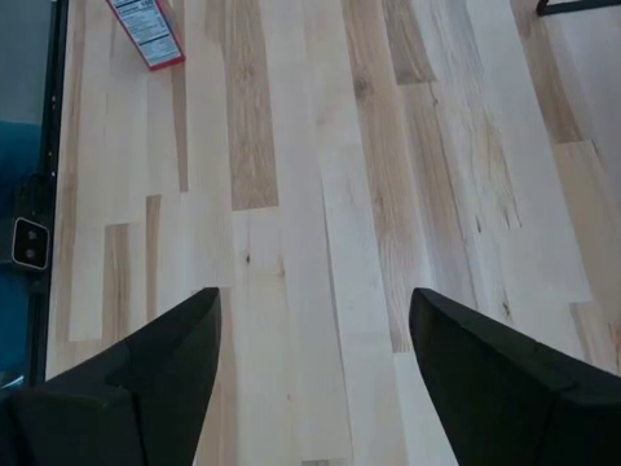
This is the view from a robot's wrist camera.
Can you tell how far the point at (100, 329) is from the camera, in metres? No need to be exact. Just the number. 0.38
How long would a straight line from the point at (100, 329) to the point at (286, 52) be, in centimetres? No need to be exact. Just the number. 34
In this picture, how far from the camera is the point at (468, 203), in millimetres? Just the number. 403
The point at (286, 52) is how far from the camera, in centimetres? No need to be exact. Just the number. 46
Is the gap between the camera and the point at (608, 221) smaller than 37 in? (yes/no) Yes
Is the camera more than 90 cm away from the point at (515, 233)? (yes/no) No
